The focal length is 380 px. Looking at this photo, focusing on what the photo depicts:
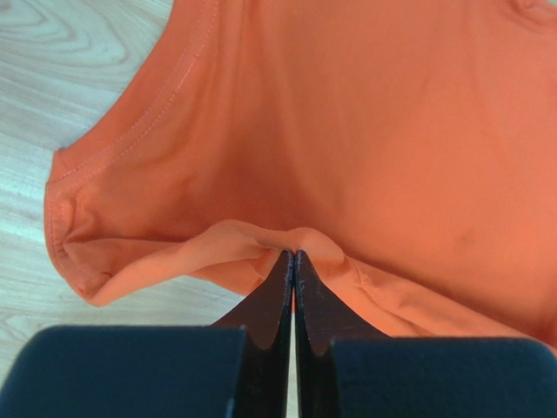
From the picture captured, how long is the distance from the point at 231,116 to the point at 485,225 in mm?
266

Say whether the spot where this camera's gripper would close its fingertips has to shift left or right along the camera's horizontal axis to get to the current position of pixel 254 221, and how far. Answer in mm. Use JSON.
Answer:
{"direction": "left", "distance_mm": 25}

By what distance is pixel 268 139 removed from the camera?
0.953ft

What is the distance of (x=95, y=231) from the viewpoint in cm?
27.8

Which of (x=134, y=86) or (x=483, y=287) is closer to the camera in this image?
(x=134, y=86)

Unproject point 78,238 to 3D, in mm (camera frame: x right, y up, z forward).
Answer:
(-144, -21, 276)

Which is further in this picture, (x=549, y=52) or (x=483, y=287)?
(x=483, y=287)

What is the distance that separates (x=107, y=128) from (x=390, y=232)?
0.799 feet

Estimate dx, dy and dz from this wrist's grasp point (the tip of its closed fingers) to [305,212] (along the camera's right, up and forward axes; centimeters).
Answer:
(1.6, 1.7, 16.3)

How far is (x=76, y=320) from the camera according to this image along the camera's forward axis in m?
0.292

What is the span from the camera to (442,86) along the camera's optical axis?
31.2 cm

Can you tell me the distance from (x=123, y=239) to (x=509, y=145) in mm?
348

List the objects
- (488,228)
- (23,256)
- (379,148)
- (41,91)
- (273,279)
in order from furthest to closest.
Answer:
1. (488,228)
2. (379,148)
3. (23,256)
4. (41,91)
5. (273,279)

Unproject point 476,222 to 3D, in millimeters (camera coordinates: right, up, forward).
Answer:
(194, -13, 356)

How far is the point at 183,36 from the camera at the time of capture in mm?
258

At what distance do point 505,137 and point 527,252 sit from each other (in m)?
0.131

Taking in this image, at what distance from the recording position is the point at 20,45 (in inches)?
9.45

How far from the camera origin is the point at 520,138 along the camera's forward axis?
0.344m

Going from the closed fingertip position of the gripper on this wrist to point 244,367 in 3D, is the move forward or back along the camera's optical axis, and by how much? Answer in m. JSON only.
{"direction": "back", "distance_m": 0.114}

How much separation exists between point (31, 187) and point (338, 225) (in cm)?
23.0

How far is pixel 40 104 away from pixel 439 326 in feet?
1.212

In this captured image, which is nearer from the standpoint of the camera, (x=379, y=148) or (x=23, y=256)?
(x=23, y=256)

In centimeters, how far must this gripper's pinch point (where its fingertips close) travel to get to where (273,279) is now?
3.8

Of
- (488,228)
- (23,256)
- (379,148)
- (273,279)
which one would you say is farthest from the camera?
(488,228)

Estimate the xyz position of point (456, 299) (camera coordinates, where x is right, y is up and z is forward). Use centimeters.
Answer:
(18.3, -9.3, 37.6)

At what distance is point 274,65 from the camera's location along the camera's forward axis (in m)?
0.277

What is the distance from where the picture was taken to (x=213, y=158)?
28.5cm
